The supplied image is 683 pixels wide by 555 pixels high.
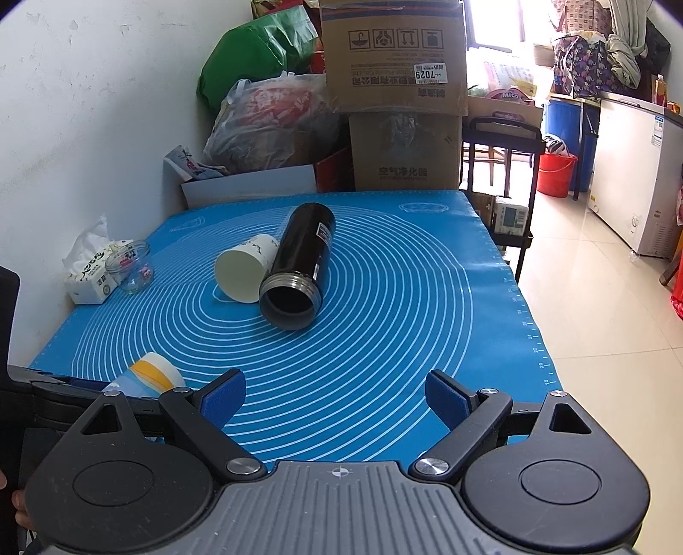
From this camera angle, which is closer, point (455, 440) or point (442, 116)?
point (455, 440)

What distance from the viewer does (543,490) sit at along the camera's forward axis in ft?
0.144

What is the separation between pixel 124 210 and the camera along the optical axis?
1.749 feet

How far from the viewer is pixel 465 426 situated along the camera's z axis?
0.073m

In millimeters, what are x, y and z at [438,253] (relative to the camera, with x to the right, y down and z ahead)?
(129, -63, 411)

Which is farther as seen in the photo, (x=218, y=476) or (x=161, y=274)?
(x=161, y=274)

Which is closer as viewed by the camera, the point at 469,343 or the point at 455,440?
the point at 455,440

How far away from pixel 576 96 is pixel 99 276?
2.365 m

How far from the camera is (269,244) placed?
0.380 m

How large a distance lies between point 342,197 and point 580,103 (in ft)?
6.544

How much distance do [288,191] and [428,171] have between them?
30.2 centimetres

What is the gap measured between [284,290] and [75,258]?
396 millimetres

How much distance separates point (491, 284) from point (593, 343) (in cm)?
79.4

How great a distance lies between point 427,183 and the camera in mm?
641

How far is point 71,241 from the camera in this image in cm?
40.6

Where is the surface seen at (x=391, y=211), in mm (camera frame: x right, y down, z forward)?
(87, -156, 537)

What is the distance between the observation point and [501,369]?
248 millimetres

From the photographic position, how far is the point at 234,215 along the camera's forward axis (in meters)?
0.607

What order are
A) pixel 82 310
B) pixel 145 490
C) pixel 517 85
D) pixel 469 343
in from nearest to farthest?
1. pixel 145 490
2. pixel 469 343
3. pixel 82 310
4. pixel 517 85

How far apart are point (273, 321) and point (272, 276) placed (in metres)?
0.045

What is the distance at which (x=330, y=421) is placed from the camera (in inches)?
9.12

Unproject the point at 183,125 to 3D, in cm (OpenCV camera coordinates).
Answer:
(-42.0, -46.6, 68.0)

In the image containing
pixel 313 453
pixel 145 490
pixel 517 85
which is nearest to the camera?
pixel 145 490
